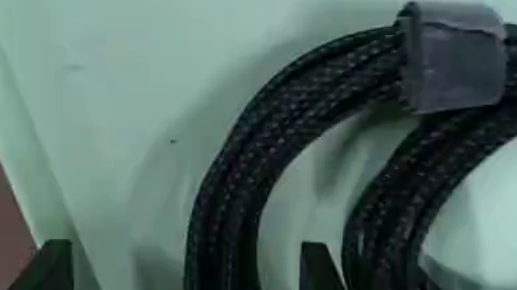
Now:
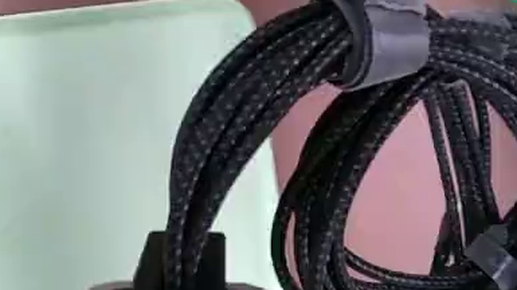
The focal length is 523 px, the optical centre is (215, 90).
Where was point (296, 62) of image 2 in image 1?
moved
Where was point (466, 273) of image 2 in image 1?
moved
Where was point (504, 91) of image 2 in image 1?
moved
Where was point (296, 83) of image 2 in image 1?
moved
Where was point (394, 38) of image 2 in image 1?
moved
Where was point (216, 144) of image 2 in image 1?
moved
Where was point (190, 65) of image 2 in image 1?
out of view
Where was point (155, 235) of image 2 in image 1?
on the gripper
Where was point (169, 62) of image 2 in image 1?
out of view
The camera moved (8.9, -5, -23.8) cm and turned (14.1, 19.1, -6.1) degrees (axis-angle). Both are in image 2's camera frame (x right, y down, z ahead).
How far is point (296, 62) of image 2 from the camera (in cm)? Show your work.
Match in image 1: it moved, so can't triangulate
Depth by eye ≈ 12.8 cm
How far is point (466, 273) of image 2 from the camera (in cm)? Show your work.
Match in image 1: it moved, so can't triangulate
Depth by eye ≈ 18.0 cm
